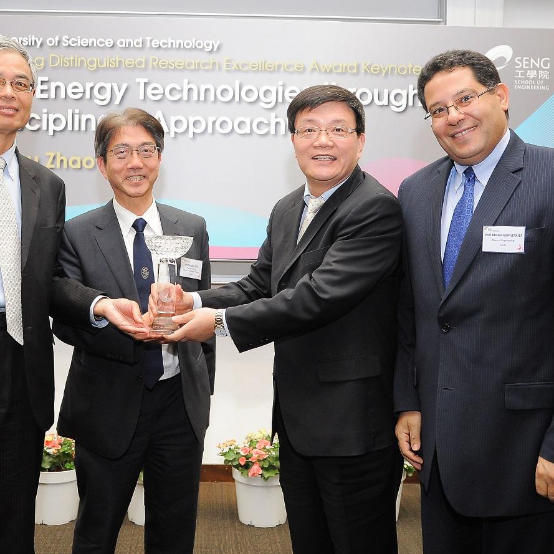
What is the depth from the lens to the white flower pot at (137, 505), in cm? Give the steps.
Opposite edges: (140, 479), (140, 526)
Actual size across the view ~ 25.5 cm
Apparent size = 526 - 479 = 47 px
Focal length ~ 670 px
Depth = focal length * actual size / apparent size = 670 * 25.5 / 47 = 363.5 cm
